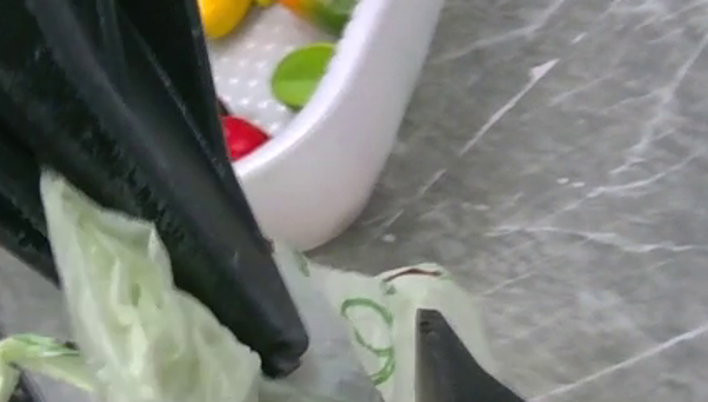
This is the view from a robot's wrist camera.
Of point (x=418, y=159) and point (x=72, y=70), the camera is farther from point (x=418, y=159).
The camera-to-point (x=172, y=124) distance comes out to 8.9 centimetres.
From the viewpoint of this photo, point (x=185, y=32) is 10.3 centimetres away.
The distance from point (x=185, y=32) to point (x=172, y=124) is 2.0 centimetres.
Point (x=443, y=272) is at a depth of 46.7 centimetres.
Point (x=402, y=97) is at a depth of 50.2 centimetres.
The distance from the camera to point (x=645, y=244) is 43.5 centimetres.
